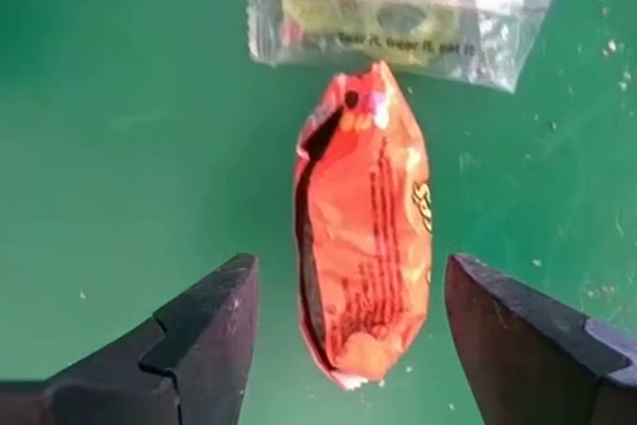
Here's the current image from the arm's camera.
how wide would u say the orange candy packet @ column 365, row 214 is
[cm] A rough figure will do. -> 3cm
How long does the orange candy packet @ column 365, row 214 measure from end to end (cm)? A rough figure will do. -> 8cm
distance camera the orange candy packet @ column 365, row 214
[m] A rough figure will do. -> 0.12m
